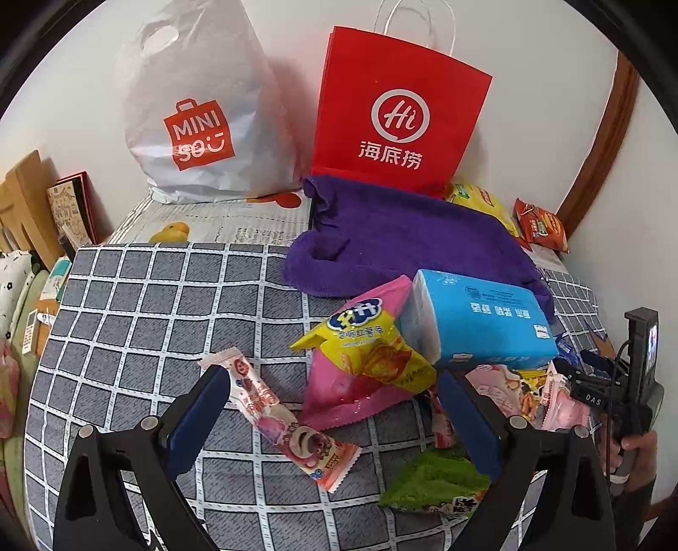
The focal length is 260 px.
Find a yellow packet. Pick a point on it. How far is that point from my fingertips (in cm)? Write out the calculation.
Where the fingertips would meet: pixel (333, 362), depth ≈ 13.1 cm
Yellow packet: pixel (361, 339), depth ≈ 15.7 cm
Forward = object depth - fingertip depth = 15.7 - 13.1 = 2.6 cm
Right of the fingertips ≈ 1.7 cm
Down from the fingertips ≈ -0.7 cm
Total distance = sqrt(forward^2 + right^2 + down^2) = sqrt(2.6^2 + 1.7^2 + (-0.7)^2) = 3.2 cm
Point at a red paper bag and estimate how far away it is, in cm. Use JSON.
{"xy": [398, 109], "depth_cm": 28.5}
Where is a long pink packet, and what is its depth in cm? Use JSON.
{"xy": [337, 399], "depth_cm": 17.0}
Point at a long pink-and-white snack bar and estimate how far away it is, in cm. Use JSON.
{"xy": [323, 458], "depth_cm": 14.5}
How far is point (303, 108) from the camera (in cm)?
35.9
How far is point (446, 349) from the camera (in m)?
0.169
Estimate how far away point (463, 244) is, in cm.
36.3
